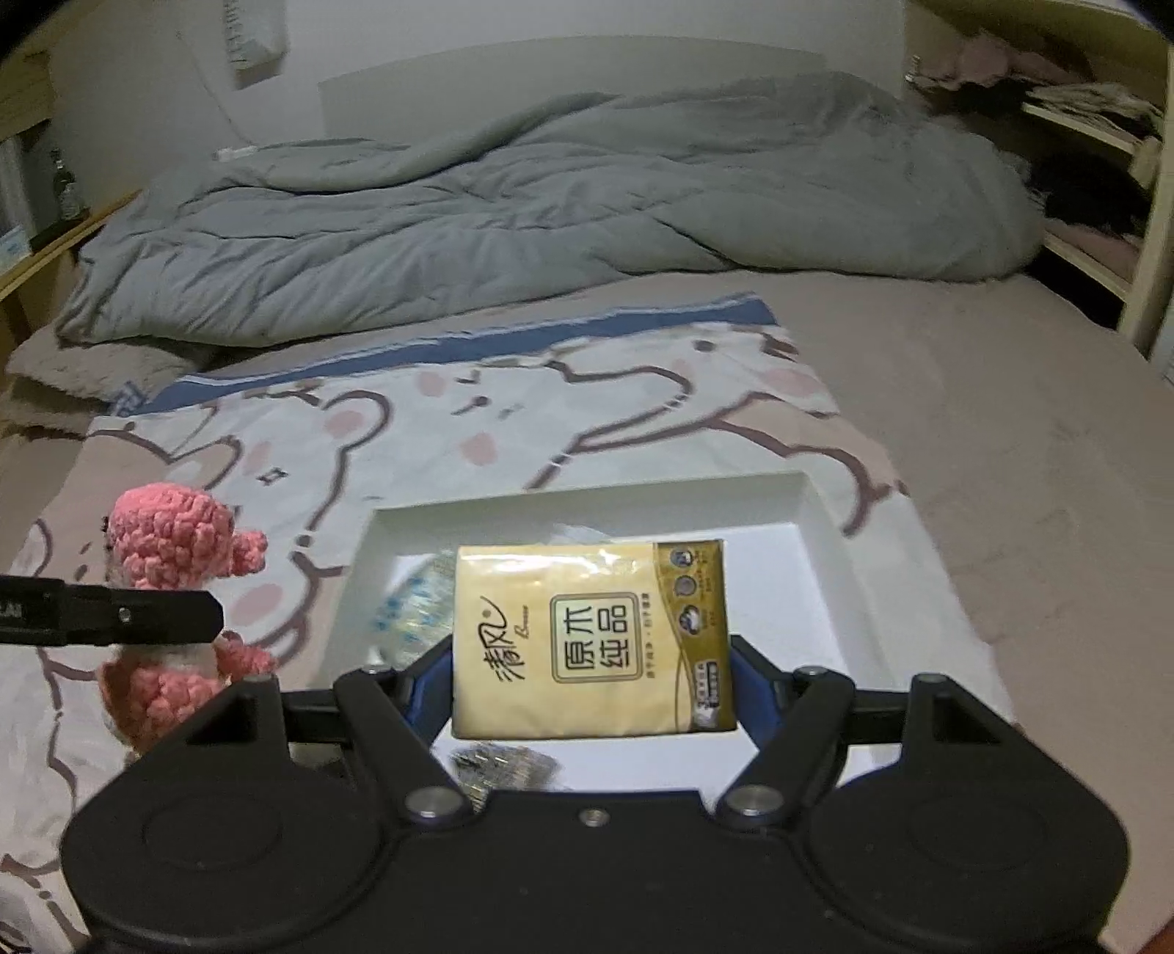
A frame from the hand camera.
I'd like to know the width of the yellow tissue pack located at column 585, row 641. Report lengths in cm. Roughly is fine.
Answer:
4
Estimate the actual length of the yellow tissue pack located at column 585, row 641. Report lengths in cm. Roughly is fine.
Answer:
6
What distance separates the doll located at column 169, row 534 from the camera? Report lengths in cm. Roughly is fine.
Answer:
15
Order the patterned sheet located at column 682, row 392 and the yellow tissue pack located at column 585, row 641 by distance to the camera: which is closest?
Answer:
yellow tissue pack
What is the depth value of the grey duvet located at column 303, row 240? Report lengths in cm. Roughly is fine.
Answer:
71
